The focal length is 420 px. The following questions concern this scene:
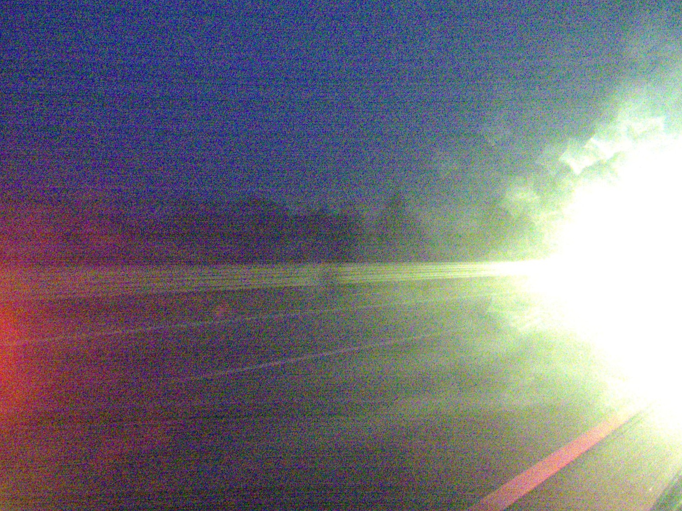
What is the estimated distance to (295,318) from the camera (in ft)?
31.2

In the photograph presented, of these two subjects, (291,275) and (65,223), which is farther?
(291,275)

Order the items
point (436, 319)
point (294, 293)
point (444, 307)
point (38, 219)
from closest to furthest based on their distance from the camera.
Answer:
1. point (38, 219)
2. point (436, 319)
3. point (444, 307)
4. point (294, 293)

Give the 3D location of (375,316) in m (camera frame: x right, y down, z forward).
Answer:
(0.81, 1.38, 9.90)

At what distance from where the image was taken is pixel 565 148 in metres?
2.52

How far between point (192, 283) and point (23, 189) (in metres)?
10.4

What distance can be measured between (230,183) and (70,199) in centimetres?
96

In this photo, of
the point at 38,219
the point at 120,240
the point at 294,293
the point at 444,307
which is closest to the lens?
the point at 38,219

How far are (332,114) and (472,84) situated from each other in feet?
2.33

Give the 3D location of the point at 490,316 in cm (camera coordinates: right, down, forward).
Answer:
(355, 138, 988)

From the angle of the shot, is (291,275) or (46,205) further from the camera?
(291,275)

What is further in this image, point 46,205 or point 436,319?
point 436,319

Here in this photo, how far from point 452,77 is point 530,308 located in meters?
11.4

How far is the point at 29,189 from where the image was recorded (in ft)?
7.11

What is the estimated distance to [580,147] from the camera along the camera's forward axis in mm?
2450

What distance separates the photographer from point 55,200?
8.25 ft

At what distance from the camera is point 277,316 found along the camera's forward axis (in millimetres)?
9939

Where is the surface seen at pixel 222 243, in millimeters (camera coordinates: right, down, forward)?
(-18697, -1745, 68267)

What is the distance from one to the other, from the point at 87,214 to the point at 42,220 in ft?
0.73

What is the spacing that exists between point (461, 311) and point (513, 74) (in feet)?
33.1

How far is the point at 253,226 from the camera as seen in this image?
70665 millimetres

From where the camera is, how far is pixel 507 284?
19740mm

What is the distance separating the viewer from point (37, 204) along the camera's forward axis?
2.43 metres
